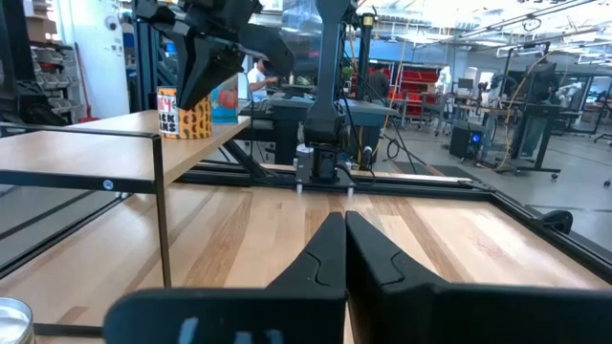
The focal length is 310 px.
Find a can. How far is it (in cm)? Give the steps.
Location: (185, 124)
Edges: (158, 113), (210, 113)
Size in the image = 210 - 158 = 52 px
Real size ≈ 6.2 cm
Distance = focal length · real size / size in the image = 310 · 6.2 / 52 = 37.0 cm
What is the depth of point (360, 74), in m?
1.46
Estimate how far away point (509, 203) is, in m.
0.63
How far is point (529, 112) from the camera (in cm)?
385.1
